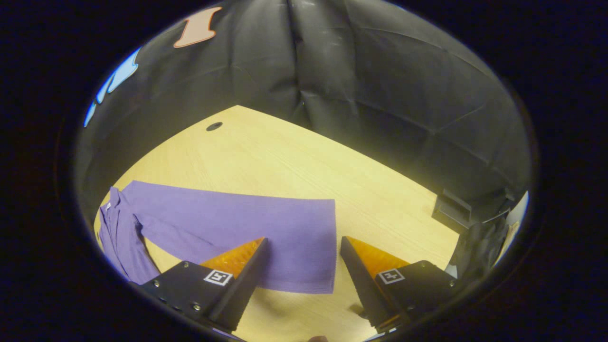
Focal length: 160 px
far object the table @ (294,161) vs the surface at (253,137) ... The surface at (253,137).
